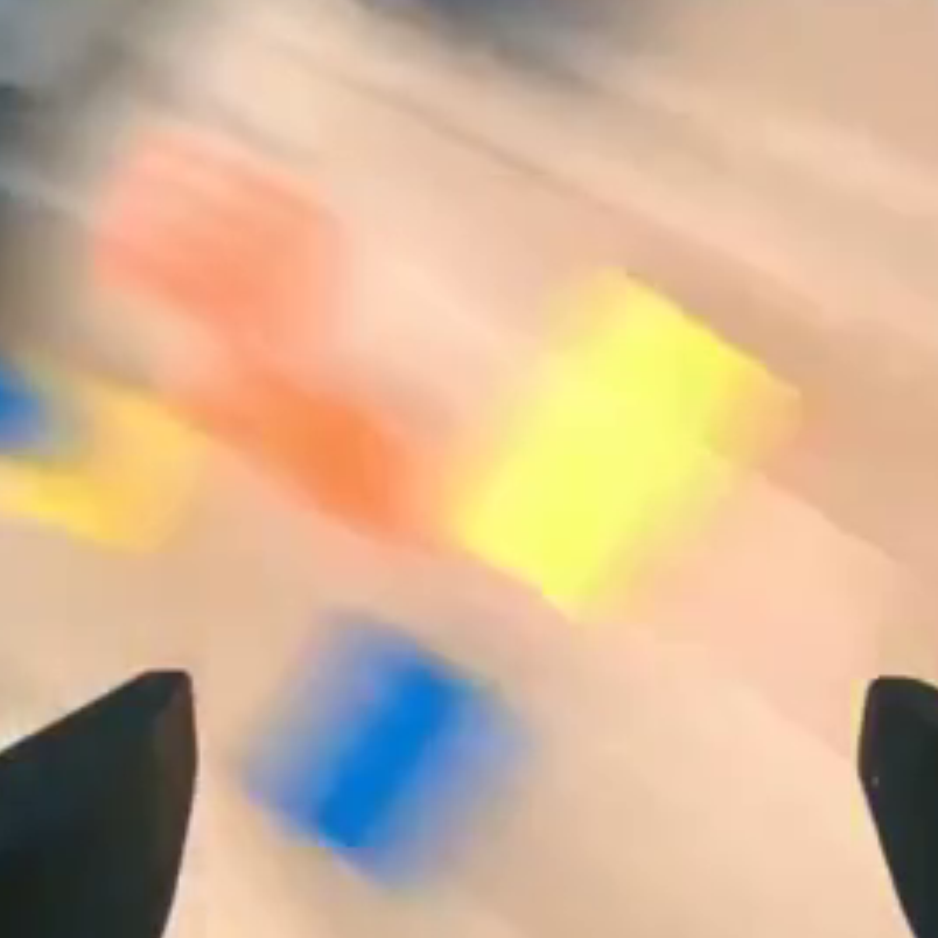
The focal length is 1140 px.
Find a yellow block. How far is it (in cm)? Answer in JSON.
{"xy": [652, 404], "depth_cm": 32.2}
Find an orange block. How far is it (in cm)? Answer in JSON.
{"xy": [215, 232], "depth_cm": 45.3}
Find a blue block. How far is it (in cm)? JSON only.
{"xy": [397, 747], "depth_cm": 34.4}
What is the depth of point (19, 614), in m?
0.47
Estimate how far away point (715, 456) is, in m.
0.31
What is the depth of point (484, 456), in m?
0.35
